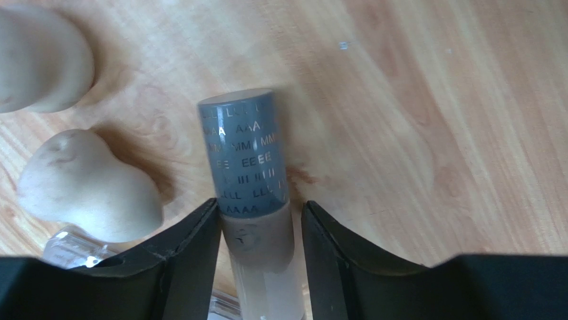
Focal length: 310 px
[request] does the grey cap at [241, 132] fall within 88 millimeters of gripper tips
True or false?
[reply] true
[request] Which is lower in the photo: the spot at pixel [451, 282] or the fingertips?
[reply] the spot at pixel [451, 282]
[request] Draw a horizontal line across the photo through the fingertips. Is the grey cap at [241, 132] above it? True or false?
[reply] true
